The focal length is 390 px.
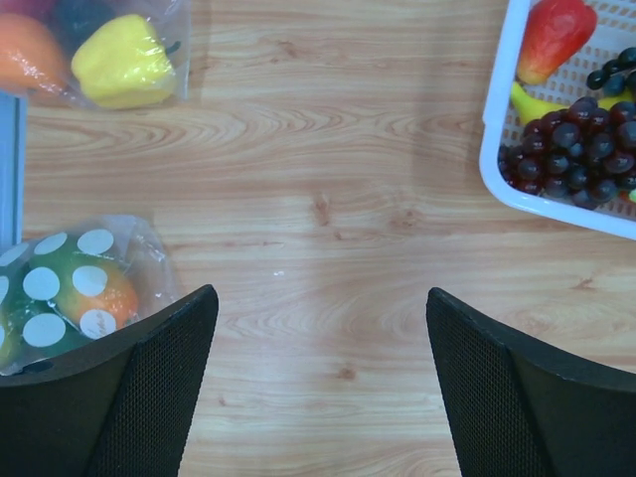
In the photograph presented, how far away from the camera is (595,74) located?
1.222 ft

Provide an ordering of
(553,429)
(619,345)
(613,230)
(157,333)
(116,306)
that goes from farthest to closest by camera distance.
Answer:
(619,345) > (116,306) > (613,230) > (157,333) > (553,429)

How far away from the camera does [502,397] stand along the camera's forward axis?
8.6 centimetres

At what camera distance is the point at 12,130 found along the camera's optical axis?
1.392ft

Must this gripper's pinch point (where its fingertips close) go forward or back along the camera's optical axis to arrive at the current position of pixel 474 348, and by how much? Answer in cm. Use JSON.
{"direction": "back", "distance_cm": 4.8}

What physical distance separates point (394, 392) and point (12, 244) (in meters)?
0.437

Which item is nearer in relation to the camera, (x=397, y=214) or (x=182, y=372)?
(x=182, y=372)

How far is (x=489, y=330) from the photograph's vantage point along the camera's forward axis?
0.098 meters

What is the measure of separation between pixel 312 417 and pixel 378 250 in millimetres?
183

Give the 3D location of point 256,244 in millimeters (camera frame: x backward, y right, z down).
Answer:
(-407, -71, 4)

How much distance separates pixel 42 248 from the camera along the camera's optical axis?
1.148ft

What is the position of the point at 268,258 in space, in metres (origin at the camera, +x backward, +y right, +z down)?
(-0.405, -0.058, 0.018)

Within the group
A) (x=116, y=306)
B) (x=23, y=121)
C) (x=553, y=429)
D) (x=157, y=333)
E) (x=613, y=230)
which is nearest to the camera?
(x=553, y=429)

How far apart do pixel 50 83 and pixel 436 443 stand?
1.711 ft

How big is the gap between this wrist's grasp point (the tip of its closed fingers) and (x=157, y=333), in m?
0.067

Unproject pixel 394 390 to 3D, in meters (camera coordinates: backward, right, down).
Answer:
(-0.394, 0.071, 0.151)

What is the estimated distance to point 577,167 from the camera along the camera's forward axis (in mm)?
336

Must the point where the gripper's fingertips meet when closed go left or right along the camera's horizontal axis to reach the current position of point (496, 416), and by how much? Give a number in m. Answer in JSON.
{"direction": "right", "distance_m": 0.041}

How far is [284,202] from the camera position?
40.9cm

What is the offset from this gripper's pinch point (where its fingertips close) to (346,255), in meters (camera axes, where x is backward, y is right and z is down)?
(-0.255, 0.024, -0.005)

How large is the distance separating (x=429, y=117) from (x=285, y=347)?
0.285m

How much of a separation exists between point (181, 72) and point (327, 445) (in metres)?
0.405

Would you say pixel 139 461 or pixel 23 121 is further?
pixel 23 121

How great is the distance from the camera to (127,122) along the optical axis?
0.418 m

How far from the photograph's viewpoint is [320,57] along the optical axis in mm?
420

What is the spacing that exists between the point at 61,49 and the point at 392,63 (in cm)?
33.3

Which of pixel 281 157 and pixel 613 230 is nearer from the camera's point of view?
pixel 613 230
